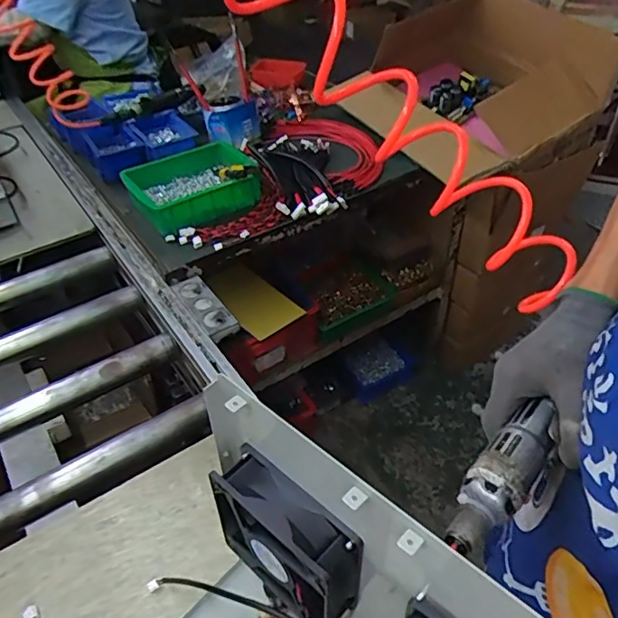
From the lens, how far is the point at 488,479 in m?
0.39

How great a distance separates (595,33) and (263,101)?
786 mm

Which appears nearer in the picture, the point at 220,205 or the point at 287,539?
the point at 287,539

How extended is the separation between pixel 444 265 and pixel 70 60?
3.827ft

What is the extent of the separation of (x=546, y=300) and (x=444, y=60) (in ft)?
3.79

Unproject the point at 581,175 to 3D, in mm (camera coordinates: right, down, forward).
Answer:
(736, -360, 1487)

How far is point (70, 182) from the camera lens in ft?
4.04

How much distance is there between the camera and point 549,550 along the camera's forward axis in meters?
0.43

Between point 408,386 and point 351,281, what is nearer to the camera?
point 351,281

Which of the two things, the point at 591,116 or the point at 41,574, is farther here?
the point at 591,116

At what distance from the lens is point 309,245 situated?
4.780 ft

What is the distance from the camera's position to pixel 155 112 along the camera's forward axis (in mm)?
1289

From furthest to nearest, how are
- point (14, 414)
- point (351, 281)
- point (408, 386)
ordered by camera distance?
1. point (408, 386)
2. point (351, 281)
3. point (14, 414)

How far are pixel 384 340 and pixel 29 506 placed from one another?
1.18 metres

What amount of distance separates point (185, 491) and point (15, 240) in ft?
2.13

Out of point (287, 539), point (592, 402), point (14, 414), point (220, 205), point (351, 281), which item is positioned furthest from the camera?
point (351, 281)

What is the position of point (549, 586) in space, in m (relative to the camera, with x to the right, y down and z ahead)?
(0.185, 0.214, 0.424)

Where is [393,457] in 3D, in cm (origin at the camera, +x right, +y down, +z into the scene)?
(23.7, 41.7, 154.4)

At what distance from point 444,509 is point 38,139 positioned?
1.38 m

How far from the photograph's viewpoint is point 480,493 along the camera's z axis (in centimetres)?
38.8

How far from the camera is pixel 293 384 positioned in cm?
150.7

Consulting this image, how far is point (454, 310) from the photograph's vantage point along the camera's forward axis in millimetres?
1657

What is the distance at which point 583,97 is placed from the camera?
1.23m
